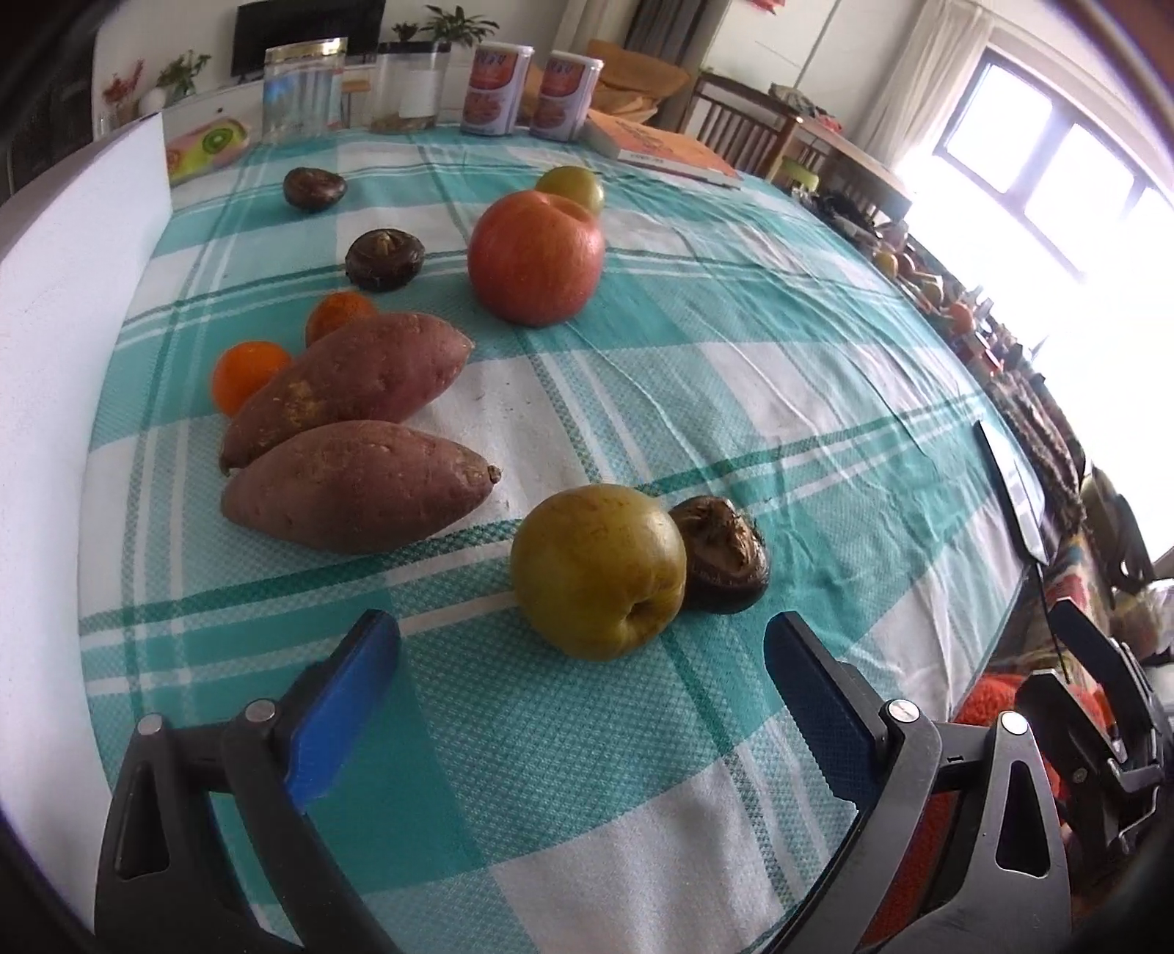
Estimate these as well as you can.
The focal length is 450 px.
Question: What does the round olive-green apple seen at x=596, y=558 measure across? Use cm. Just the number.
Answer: 4.5

